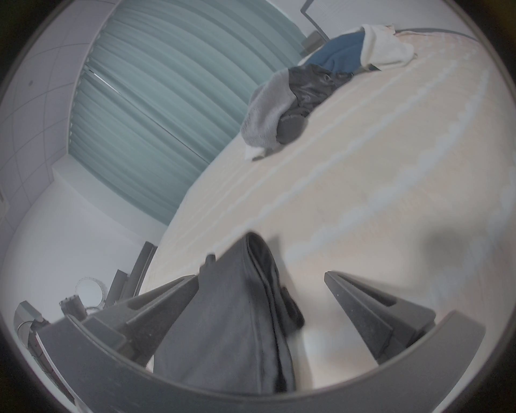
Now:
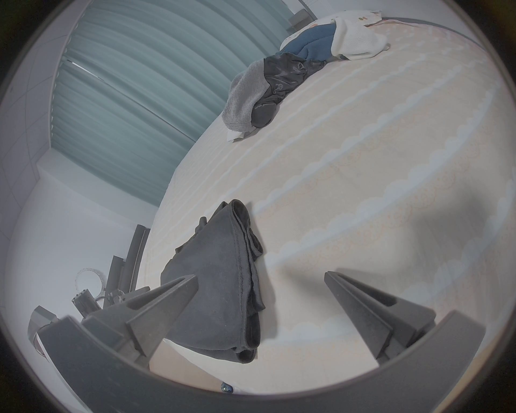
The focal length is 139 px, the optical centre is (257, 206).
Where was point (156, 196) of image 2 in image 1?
[167, 215]
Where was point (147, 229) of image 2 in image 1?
[155, 247]
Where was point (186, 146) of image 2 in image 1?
[200, 167]
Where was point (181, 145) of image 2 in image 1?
[195, 166]
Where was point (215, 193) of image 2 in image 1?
[230, 222]
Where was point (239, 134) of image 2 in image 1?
[261, 151]
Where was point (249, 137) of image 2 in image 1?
[272, 155]
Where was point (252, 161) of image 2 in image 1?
[280, 183]
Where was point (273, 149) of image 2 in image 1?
[310, 167]
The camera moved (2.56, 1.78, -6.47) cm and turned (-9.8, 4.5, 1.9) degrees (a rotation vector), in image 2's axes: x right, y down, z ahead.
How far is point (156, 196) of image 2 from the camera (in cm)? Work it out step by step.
Same point in image 1: (167, 215)
Lens distortion: too large to triangulate
Depth by eye ≈ 210.2 cm
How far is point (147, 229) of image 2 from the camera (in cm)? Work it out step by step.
Same point in image 1: (155, 247)
Lens distortion: too large to triangulate
Depth by eye ≈ 204.5 cm
